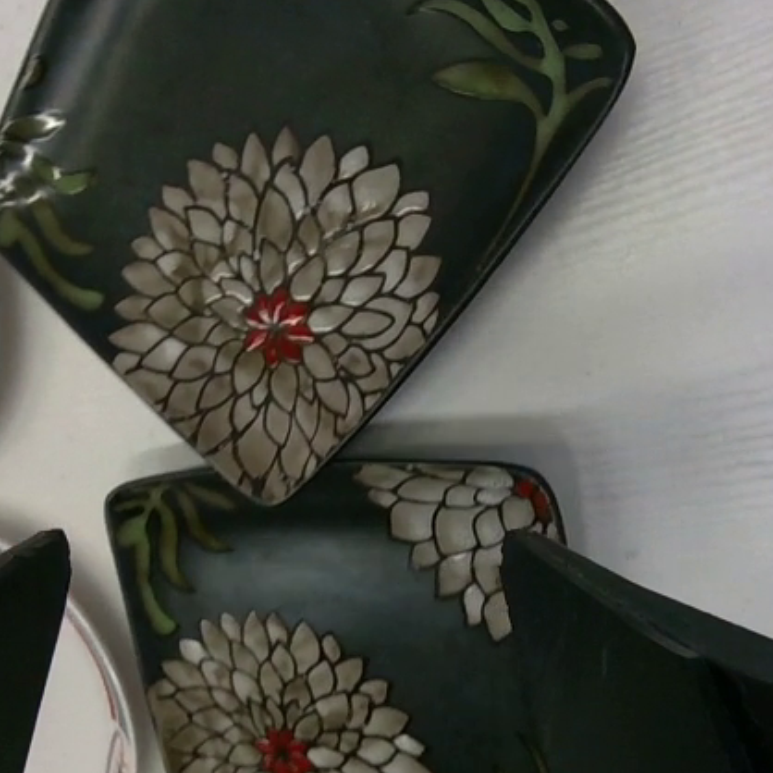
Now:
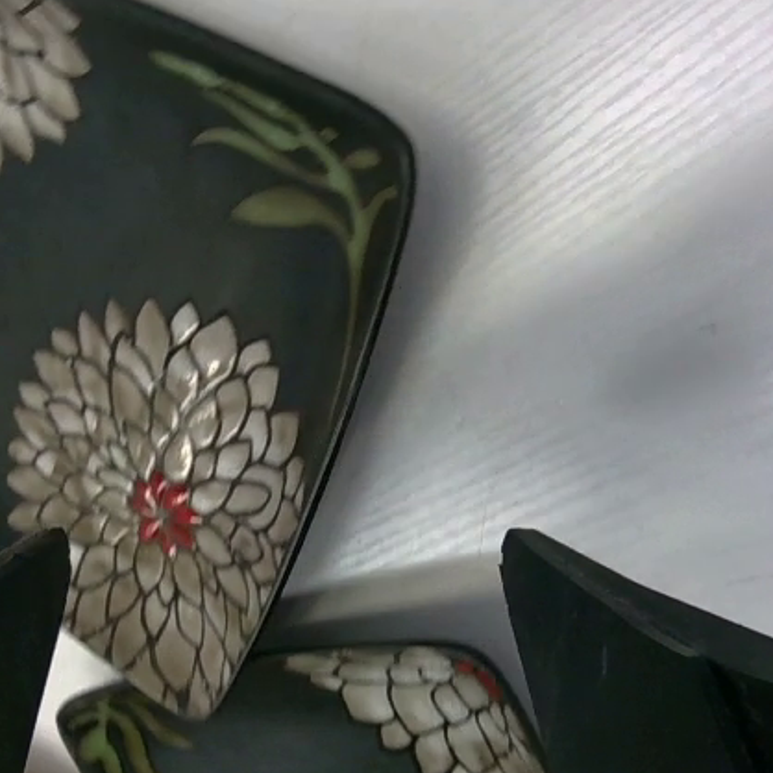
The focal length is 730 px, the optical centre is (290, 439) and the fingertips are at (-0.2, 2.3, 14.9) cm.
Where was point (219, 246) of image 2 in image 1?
[410, 102]
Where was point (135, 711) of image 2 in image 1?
[183, 505]
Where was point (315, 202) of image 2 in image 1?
[519, 81]
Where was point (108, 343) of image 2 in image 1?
[270, 165]
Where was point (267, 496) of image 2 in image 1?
[389, 323]
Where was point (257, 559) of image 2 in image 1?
[367, 373]
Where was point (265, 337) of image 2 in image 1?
[428, 189]
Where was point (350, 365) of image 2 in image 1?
[510, 225]
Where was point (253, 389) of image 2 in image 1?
[402, 231]
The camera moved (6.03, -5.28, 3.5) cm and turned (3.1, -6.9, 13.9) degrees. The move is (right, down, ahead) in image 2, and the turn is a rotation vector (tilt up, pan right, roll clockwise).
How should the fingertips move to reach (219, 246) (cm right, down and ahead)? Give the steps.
Same point in image 1: (410, 102)
Lens distortion: small
Corrected for the turn = (410, 102) rotated by (-3.1, 6.9, -13.9) degrees = (417, 113)
Shift in x = 417 - 219 = 198 px
Pixels from centre = 417 - 290 = 127 px
Depth = (focal length · move right - pixels from centre · move ahead) / shift = (730 · 6.03 - 127 · 3.5) / 198 = (4401.9 - 444.5) / 198 = 3957.4 / 198 = 20.0 cm
Right of the camera = (x - centre x) · depth / focal length = (219 - 290) · 20.0 / 730 = -1.9 cm
Down from the camera = (y - centre y) · depth / focal length = (246 - 439) · 20.0 / 730 = -5.3 cm
From the fingertips = (right, down, depth) - fingertips = (-1.9, -5.3, 20.0) - (-0.2, 2.3, 14.9) = (-1.7, -7.6, 5.1) cm
Between the fingers? no
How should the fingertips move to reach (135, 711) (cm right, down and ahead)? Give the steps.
Same point in image 1: (183, 505)
Lens distortion: small
Corrected for the turn = (183, 505) rotated by (-3.1, 6.9, -13.9) degrees = (294, 557)
Shift in x = 294 - 135 = 159 px
Pixels from centre = 294 - 290 = 4 px
Depth = (focal length · move right - pixels from centre · move ahead) / shift = (730 · 6.03 - 4 · 3.5) / 159 = (4401.9 - 14) / 159 = 4387.9 / 159 = 27.6 cm
Right of the camera = (x - centre x) · depth / focal length = (135 - 290) · 27.6 / 730 = -5.9 cm
Down from the camera = (y - centre y) · depth / focal length = (711 - 439) · 27.6 / 730 = 10.3 cm
From the fingertips = (right, down, depth) - fingertips = (-5.9, 10.3, 27.6) - (-0.2, 2.3, 14.9) = (-5.7, 8.0, 12.7) cm
Between the fingers? no
